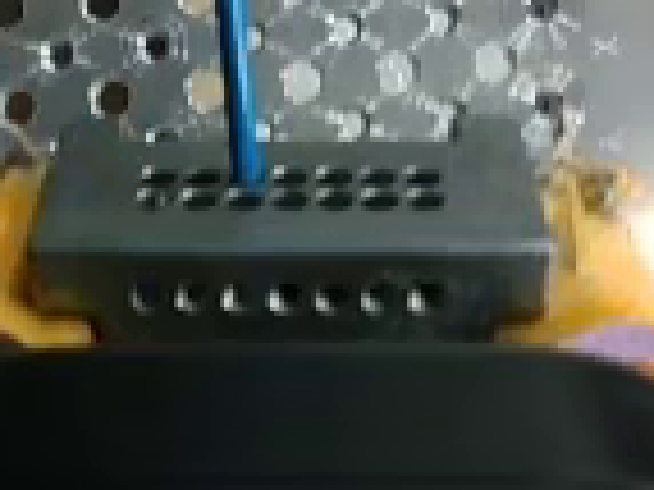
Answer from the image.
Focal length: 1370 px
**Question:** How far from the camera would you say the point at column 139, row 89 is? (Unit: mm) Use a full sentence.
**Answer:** Seen from the camera, the point at column 139, row 89 lies at a depth of 285 millimetres.

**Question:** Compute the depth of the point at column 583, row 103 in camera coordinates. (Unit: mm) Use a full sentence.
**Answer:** Along the camera's viewing axis, the point at column 583, row 103 is 291 millimetres out.

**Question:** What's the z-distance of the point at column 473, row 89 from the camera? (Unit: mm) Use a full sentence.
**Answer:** The z-distance from the camera to the point at column 473, row 89 is 290 millimetres.

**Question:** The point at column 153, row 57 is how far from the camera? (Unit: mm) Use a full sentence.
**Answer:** The distance between the lens and the point at column 153, row 57 is 287 millimetres.

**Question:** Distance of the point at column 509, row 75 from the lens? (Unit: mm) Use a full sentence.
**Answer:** Looking through the camera, the point at column 509, row 75 is about 290 millimetres away.

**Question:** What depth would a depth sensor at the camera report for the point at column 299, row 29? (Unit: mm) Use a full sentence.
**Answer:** Looking through the camera, the point at column 299, row 29 is about 286 millimetres away.

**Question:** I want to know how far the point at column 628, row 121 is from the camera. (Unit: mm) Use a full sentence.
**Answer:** The estimated depth of the point at column 628, row 121 from the camera is 292 millimetres.

